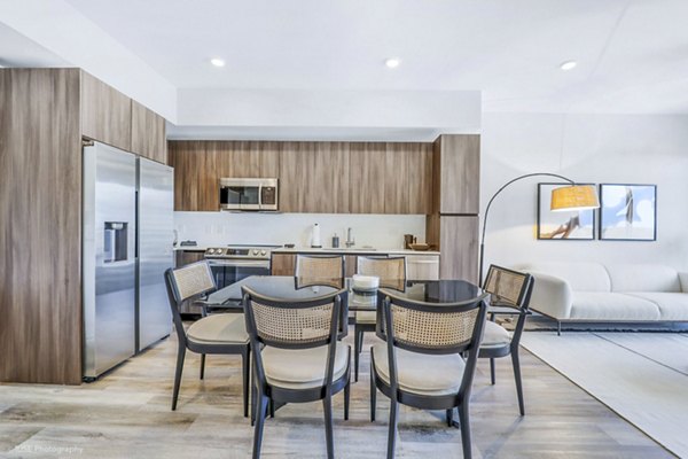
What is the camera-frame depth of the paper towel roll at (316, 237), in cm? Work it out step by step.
Opposite edges: (316, 223), (316, 248)
True span parallel to the image plane ≈ 35.3 cm
Span in pixels = 248 − 223 = 25 px
Focal length ≈ 320 px
Distance from the camera = focal length × true span / span in pixels = 320 × 35.3 / 25 = 451.8 cm
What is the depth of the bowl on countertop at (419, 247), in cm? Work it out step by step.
Opposite edges: (409, 246), (430, 246)
True span parallel to the image plane ≈ 26.6 cm
Span in pixels = 430 − 409 = 21 px
Distance from the camera = focal length × true span / span in pixels = 320 × 26.6 / 21 = 405.3 cm
